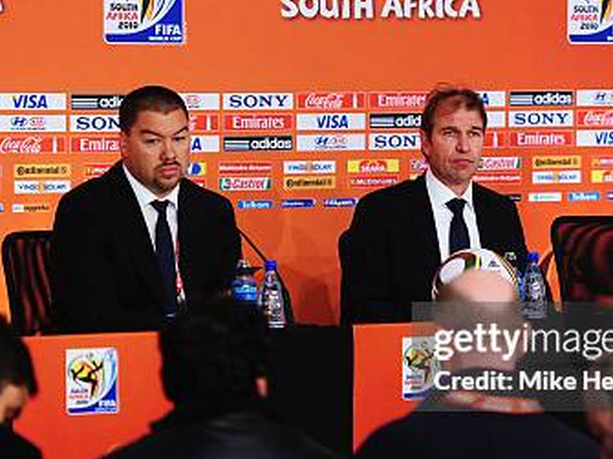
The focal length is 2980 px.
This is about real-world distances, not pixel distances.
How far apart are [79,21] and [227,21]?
678 mm

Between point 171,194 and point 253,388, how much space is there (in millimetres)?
4783

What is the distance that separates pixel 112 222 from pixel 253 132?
358 centimetres

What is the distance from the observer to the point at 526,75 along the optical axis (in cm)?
1338

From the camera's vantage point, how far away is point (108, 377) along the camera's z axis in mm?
7856

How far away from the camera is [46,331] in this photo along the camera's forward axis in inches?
398

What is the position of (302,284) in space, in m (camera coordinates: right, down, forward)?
(-0.02, 0.24, 12.98)

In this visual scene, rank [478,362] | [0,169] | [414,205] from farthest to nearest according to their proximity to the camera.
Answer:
1. [0,169]
2. [414,205]
3. [478,362]

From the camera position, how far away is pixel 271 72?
12876 millimetres

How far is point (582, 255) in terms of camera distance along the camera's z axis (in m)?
10.8

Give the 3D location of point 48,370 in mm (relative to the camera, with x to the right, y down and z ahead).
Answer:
(-671, 367, 7747)

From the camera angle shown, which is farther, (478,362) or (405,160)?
(405,160)

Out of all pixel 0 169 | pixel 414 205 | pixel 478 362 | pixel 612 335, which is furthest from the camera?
pixel 0 169

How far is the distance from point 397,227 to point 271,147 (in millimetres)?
3293

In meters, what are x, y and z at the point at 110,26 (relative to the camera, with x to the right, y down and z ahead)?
(-0.82, -0.85, 12.53)

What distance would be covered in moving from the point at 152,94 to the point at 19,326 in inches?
41.1

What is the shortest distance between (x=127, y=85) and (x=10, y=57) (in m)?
0.54

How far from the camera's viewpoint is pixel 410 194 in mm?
9906

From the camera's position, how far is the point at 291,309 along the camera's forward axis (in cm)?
1171

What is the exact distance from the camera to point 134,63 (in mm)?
12588

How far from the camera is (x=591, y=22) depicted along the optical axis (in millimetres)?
13507

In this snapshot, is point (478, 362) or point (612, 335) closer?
point (478, 362)
